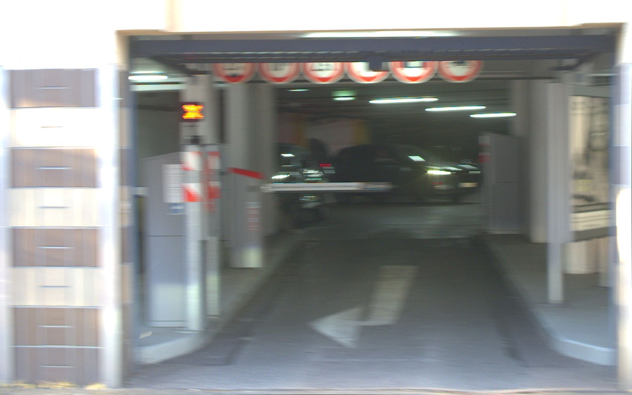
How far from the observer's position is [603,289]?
1074cm

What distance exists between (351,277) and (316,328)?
318 cm

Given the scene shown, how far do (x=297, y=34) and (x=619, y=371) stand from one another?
3.15 meters

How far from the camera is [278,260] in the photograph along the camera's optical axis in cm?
1349

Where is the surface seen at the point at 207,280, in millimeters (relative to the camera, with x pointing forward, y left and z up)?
(8561, 810, -660)

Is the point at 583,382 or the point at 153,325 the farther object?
the point at 153,325

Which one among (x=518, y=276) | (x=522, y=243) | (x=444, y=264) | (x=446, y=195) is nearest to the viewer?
(x=518, y=276)

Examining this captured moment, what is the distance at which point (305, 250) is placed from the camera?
1553cm

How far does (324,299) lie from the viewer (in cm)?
1144

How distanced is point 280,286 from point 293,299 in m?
0.84

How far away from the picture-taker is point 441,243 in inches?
635

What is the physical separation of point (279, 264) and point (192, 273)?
4340 mm

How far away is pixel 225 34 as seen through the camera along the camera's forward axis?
721 cm

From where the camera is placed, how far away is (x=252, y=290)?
11.1m

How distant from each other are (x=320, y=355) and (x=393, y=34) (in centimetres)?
265

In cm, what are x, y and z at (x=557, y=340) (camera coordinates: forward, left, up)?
(880, -190, -114)

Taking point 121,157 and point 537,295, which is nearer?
point 121,157

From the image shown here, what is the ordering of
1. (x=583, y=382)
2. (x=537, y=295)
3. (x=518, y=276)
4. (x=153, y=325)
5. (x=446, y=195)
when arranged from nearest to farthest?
(x=583, y=382) → (x=153, y=325) → (x=537, y=295) → (x=518, y=276) → (x=446, y=195)

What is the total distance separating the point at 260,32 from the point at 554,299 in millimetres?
4414

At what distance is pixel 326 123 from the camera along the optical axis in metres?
32.7

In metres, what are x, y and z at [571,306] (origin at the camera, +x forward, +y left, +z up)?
(9.79, -2.24, -0.98)

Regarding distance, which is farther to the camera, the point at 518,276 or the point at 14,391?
the point at 518,276

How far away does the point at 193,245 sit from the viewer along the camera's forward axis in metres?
8.80
